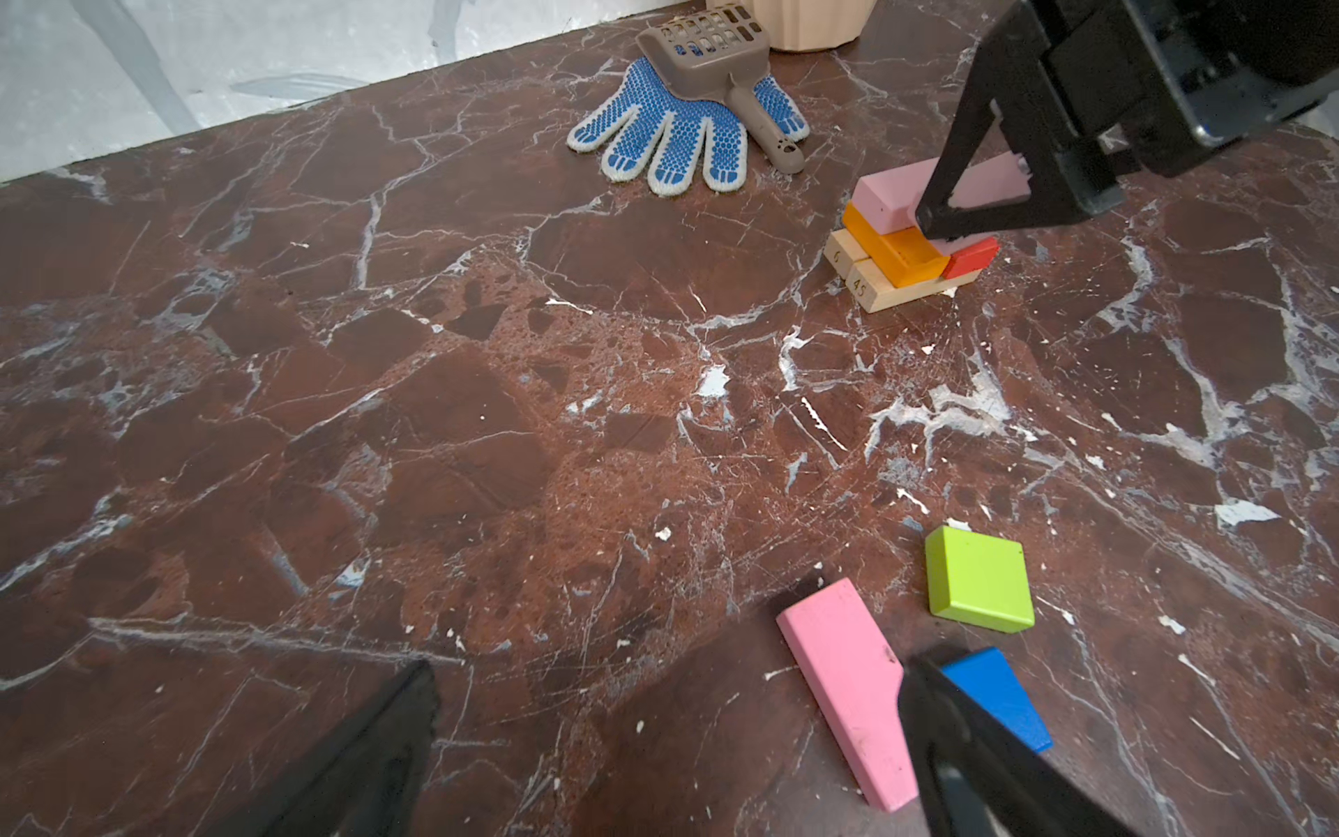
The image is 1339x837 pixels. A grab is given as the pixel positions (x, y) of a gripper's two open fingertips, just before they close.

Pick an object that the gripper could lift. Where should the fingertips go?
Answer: [[901, 566], [1038, 598]]

